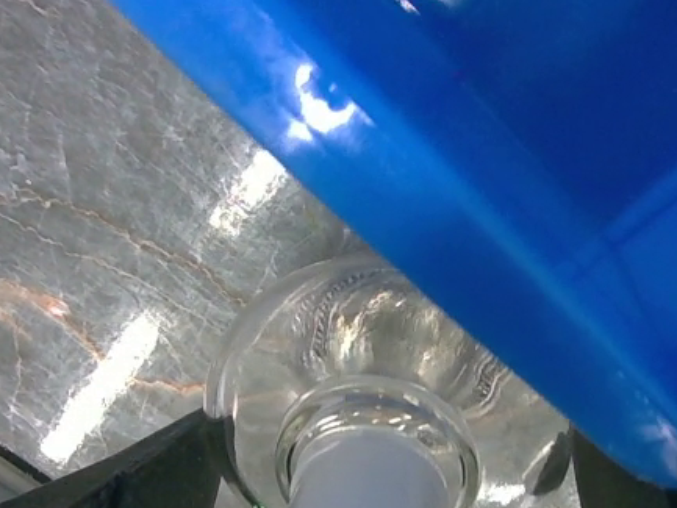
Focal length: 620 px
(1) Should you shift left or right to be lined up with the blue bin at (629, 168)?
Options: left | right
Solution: right
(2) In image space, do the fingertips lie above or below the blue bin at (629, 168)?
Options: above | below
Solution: below
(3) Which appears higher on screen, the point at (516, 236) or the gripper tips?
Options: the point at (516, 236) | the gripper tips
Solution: the point at (516, 236)
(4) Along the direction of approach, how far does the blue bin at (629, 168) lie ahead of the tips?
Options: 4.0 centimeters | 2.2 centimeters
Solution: 4.0 centimeters
